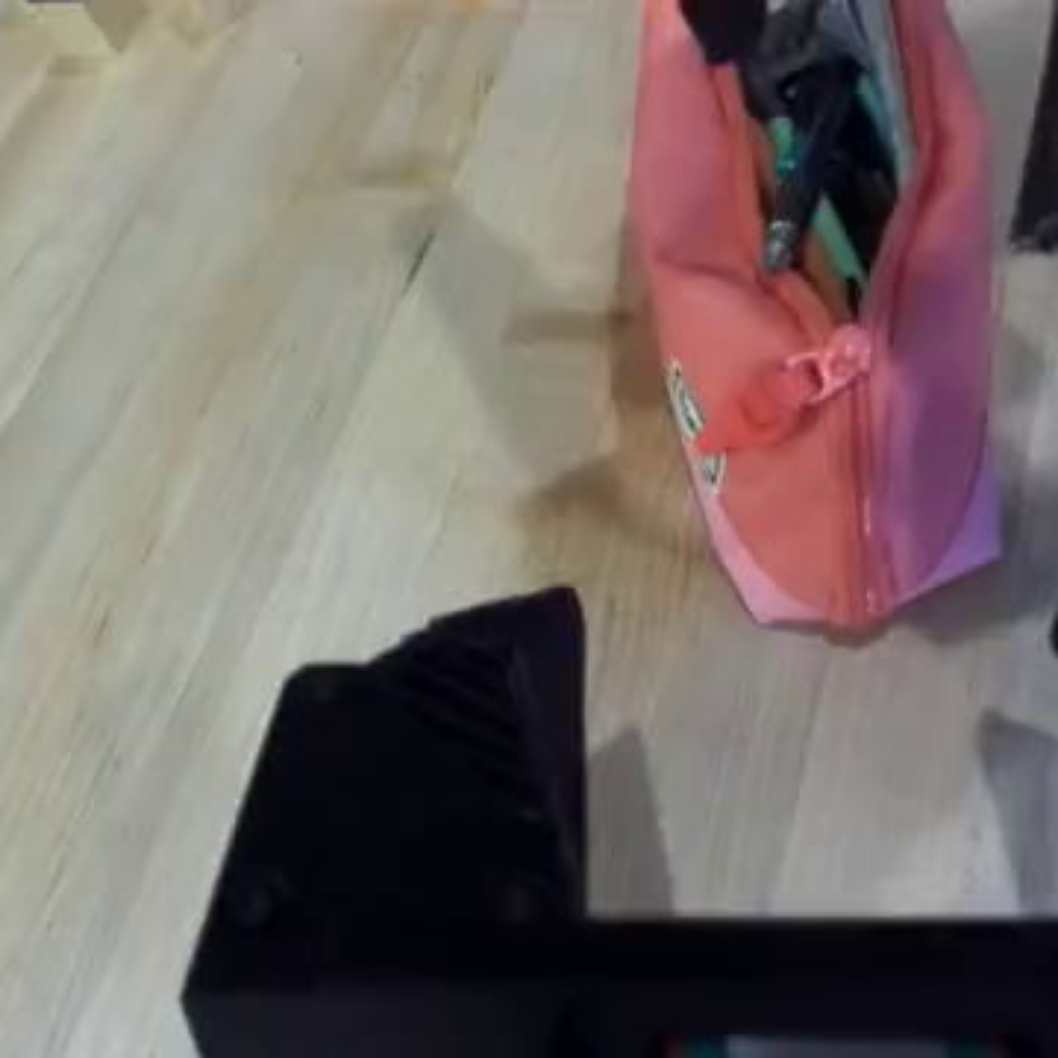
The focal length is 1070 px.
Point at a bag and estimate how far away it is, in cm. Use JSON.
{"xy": [833, 412], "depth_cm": 26.4}
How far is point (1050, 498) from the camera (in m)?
0.326
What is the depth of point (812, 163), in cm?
33.2
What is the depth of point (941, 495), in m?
0.281
